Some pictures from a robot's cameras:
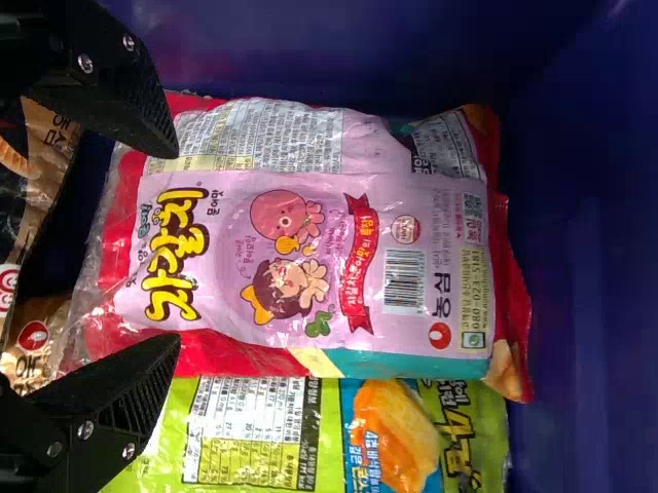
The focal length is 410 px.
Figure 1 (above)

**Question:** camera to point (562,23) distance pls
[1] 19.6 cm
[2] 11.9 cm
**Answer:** 1

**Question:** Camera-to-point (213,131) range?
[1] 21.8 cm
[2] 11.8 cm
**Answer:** 1

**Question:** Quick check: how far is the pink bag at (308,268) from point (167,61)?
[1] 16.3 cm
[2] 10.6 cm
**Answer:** 1

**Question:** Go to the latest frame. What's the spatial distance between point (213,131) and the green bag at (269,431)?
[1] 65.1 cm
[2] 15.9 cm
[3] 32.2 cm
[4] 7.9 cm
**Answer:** 2

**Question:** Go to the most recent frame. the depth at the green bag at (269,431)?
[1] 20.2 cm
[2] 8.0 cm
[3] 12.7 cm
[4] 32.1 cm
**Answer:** 1

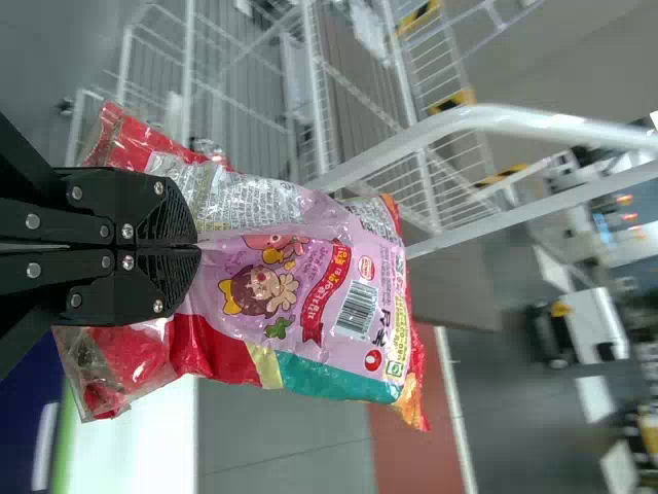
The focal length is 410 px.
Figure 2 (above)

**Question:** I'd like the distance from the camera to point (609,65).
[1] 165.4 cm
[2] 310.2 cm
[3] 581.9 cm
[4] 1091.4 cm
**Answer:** 1

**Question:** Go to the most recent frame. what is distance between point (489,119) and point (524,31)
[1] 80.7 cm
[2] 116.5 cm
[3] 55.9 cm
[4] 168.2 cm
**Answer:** 4

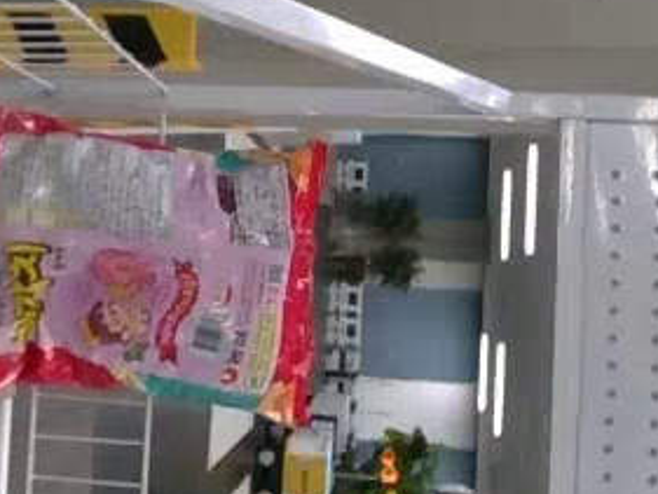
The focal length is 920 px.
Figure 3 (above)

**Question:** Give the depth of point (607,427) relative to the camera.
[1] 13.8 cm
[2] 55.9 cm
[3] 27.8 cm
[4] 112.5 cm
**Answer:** 2

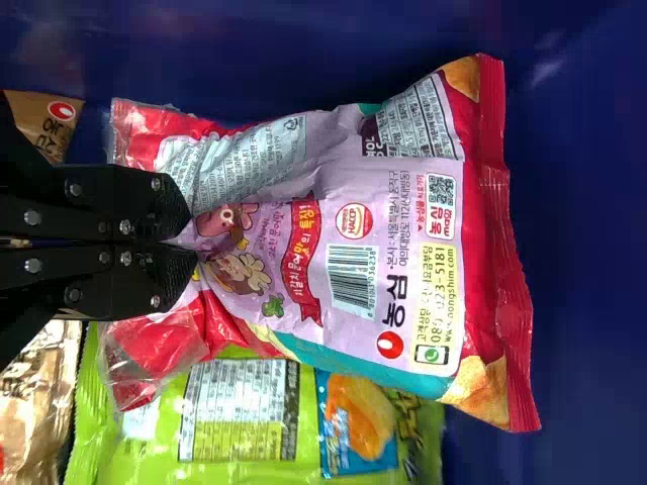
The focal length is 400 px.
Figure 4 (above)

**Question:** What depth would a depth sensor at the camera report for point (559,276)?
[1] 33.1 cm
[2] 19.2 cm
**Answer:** 2

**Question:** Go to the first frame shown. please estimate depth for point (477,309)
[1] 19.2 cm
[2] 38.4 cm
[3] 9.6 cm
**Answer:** 1

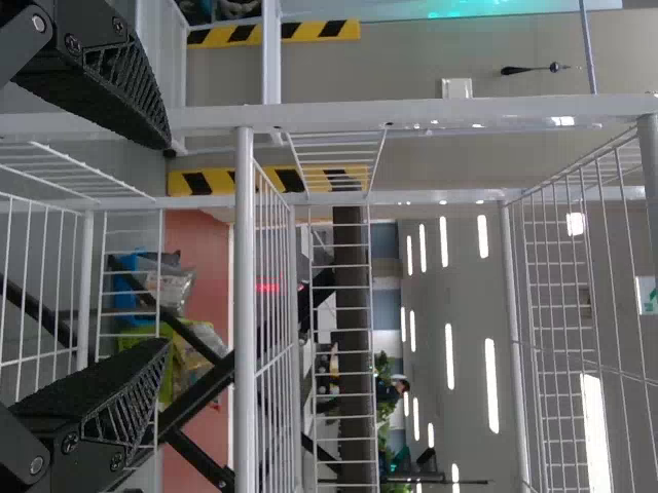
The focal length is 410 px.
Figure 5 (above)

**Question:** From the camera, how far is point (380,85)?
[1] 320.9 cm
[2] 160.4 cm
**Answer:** 2

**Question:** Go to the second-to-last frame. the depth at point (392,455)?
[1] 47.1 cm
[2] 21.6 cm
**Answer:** 2

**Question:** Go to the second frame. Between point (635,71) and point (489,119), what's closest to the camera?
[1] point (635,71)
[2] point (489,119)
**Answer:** 2

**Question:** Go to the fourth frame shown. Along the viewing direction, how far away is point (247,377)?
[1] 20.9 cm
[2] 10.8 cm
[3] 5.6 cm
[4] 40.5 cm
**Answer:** 1

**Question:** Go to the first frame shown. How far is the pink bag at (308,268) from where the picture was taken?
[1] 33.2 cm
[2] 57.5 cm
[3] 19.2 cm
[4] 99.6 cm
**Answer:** 3

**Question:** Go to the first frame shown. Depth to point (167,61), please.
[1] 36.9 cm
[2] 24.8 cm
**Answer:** 2

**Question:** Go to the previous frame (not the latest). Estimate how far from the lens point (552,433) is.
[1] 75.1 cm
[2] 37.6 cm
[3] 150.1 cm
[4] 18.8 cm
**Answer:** 4

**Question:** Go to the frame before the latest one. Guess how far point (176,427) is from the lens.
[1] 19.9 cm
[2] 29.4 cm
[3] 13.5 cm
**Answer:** 1

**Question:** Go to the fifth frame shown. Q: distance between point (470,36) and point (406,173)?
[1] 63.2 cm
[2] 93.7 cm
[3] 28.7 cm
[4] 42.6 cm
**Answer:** 1

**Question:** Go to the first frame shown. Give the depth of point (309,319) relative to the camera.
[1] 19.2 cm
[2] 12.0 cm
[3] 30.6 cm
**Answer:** 1

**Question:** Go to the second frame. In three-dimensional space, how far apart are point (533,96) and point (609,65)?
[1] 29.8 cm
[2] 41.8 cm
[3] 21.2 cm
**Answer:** 1

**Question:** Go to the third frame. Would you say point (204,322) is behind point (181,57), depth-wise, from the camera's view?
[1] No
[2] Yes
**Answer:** 1

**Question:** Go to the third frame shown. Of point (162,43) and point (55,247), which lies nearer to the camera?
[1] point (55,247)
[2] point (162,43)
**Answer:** 1

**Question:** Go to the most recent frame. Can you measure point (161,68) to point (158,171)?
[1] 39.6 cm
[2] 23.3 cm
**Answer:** 1

